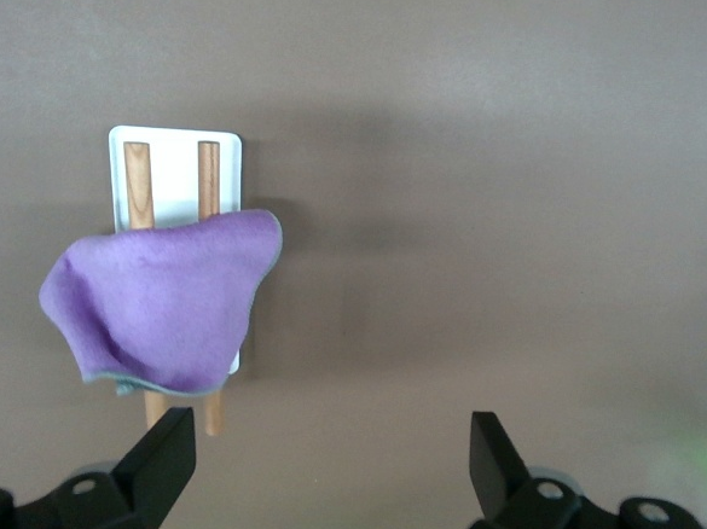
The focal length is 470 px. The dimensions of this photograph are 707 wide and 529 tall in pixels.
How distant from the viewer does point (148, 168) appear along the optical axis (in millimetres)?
290

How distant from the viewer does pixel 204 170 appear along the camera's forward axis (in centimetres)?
32.4

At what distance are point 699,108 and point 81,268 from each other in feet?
2.207

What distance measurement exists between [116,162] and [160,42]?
0.105 m

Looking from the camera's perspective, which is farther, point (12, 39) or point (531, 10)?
point (531, 10)

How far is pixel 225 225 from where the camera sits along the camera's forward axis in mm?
332

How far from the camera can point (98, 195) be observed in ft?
1.326

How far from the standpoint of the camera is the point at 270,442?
533 millimetres

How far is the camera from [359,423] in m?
0.558

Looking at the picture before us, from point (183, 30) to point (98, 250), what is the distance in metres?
0.198

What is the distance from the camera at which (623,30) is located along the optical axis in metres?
0.487

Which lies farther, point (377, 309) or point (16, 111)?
point (377, 309)

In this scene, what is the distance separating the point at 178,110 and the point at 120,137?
5.2 centimetres

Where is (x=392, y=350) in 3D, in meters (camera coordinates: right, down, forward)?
(0.045, 0.099, 0.538)

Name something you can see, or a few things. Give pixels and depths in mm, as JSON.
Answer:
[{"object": "towel", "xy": [161, 309], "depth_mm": 316}, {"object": "white base plate", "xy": [173, 143], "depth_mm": 402}]

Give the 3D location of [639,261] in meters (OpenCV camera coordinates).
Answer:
(0.375, -0.004, 0.599)

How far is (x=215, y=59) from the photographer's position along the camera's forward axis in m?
0.394

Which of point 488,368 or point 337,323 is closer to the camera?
point 337,323
